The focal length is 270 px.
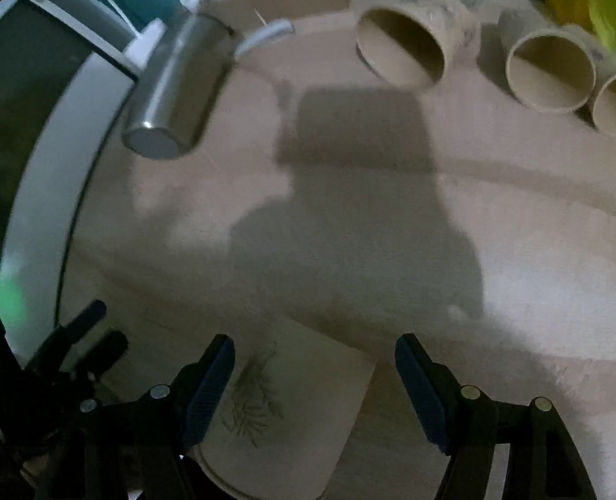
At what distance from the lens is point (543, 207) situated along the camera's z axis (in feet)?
0.374

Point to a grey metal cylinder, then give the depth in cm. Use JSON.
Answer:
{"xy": [177, 94], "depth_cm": 18.5}

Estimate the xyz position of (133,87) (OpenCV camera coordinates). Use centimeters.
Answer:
(-33.2, -31.2, 37.1)

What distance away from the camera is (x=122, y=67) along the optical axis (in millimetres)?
331

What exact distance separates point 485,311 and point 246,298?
0.466ft

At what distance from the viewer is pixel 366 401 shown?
129 mm

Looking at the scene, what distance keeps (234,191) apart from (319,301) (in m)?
0.106

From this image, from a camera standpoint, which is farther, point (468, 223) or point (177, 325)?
point (177, 325)

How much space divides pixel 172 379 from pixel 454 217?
22.9 cm

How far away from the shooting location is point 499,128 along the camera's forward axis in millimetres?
134

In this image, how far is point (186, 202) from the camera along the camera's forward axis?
215mm

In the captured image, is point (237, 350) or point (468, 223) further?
point (237, 350)

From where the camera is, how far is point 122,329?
0.216 metres

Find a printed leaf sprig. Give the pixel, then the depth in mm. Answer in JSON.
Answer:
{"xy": [274, 413], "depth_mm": 99}

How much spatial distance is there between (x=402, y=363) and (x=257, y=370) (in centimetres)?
6.3

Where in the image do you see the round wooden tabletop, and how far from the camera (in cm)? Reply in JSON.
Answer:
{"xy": [407, 250], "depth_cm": 14.1}

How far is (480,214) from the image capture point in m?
0.129

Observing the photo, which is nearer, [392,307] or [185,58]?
[392,307]

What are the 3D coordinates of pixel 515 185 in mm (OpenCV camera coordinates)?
(122, -40, 124)

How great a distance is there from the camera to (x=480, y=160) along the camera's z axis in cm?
13.5
